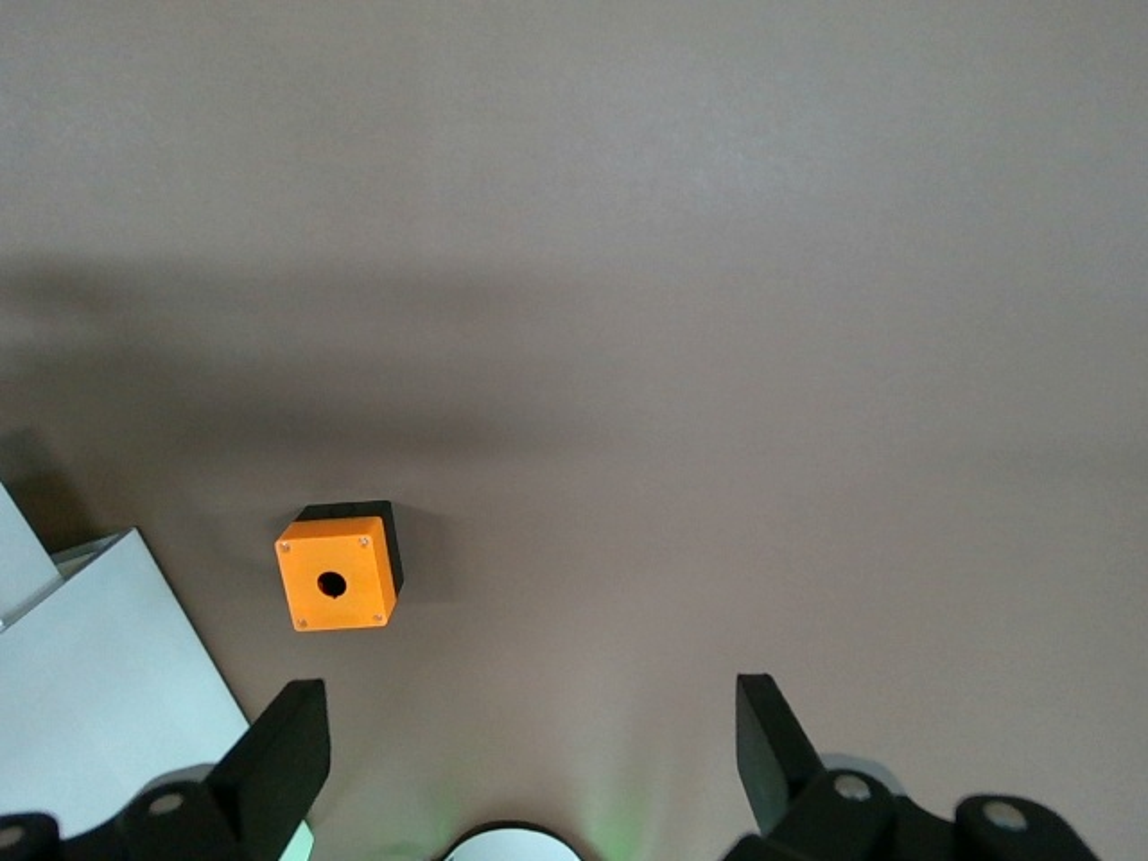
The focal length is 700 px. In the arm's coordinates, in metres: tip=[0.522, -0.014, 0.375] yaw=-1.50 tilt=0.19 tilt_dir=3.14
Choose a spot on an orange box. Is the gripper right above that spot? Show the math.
Orange box: pixel (334, 580)
Where the gripper would land: (564, 360)
Error right in the image ≈ -0.178 m
Error up in the image ≈ -0.157 m
Image right, in the arm's axes = (cos(yaw), sin(yaw)) = (cos(-1.50), sin(-1.50)) = (0.071, -0.997)
Image up, in the arm's axes = (-sin(yaw), cos(yaw)) = (0.997, 0.071)
Move = error right * image right + error up * image up = -0.178 * (0.071, -0.997) + (-0.157) * (0.997, 0.071) = (-0.169, 0.166) m
Goal = tip + move = (0.522, -0.014) + (-0.169, 0.166) = (0.353, 0.152) m
Distance to move = sqrt((-0.169)^2 + 0.166^2) = 0.237 m
Lined up (within 0.02 m)? 0.237 >= 0.02, so no
